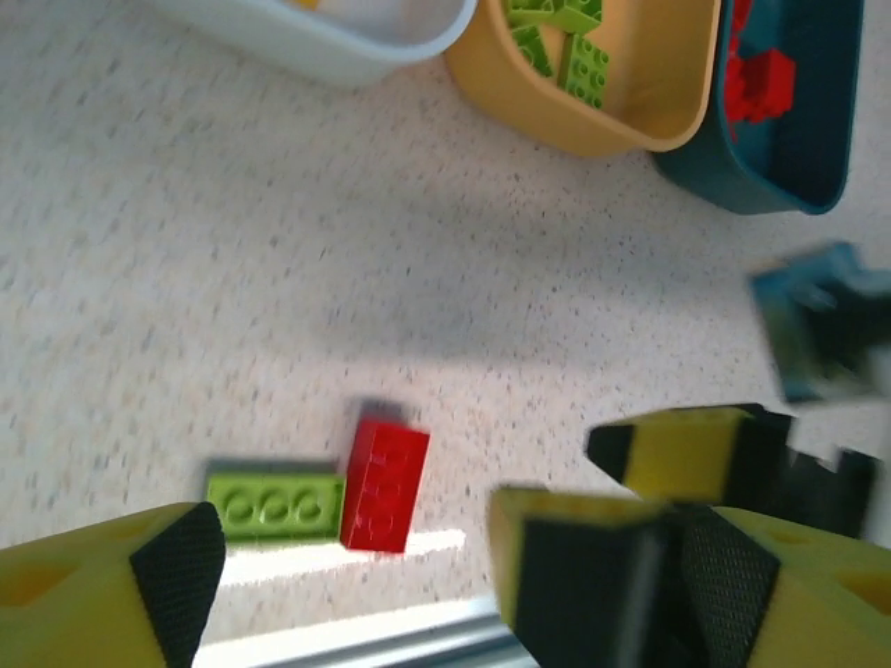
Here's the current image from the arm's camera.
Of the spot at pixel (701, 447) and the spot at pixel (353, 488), the spot at pixel (701, 447) is higher.
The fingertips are 189 mm off the counter.
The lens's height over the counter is 269 mm.
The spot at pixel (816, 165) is 47 mm above the counter.
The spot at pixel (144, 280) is 0 mm above the counter.
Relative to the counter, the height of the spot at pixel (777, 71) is 34 mm.
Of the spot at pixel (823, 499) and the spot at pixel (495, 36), the spot at pixel (495, 36) is lower.
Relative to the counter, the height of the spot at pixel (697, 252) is 0 mm.
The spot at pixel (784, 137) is 22 mm above the counter.
